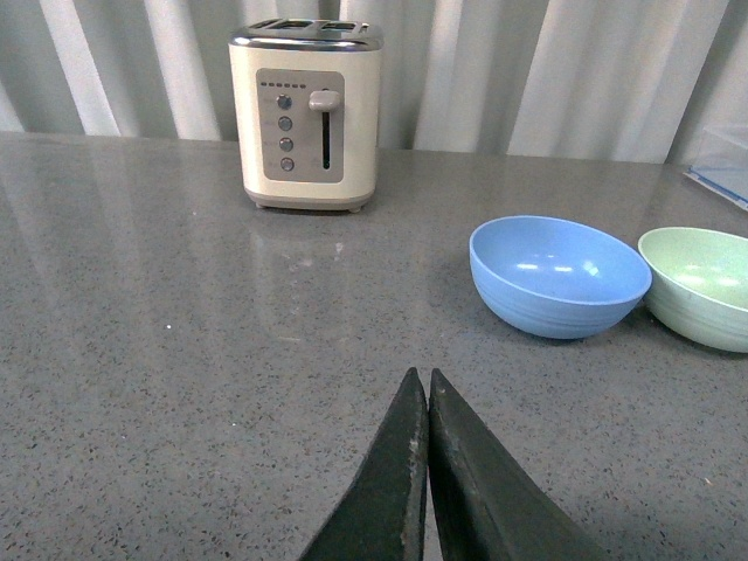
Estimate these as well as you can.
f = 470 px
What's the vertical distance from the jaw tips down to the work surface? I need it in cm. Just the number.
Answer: 15.1
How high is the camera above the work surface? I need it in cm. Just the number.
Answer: 22.4
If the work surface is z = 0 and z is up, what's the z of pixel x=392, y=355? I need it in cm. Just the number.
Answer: 0.0
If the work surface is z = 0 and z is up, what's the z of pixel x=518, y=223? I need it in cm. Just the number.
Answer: 5.3
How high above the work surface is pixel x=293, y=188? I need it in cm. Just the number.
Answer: 3.7
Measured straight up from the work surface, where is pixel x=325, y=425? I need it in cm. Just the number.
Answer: 0.0
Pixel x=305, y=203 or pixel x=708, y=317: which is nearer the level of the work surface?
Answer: pixel x=305, y=203
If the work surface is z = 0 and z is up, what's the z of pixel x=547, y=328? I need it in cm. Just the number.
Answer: 2.8
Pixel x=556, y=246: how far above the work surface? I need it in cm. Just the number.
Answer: 3.6
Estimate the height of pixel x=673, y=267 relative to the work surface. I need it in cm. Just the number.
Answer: 2.9
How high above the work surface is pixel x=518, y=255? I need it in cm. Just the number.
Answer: 2.7
